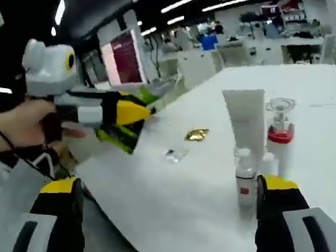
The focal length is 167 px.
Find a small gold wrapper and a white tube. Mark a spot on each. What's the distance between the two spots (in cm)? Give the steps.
Small gold wrapper: pixel (197, 134), depth ≈ 50.4 cm
White tube: pixel (246, 119), depth ≈ 21.6 cm
Gap across the image ≈ 7.0 cm
Depth gap = 50.4 − 21.6 = 28.8 cm
Straight-line distance = √(gap across the image² + depth gap²) = √(7.0² + 28.8²) = 29.6 cm
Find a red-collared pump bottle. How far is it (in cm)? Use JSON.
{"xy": [279, 131], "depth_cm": 18.5}
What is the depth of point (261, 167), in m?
0.177
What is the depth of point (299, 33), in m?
2.099
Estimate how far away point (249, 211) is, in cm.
21.6
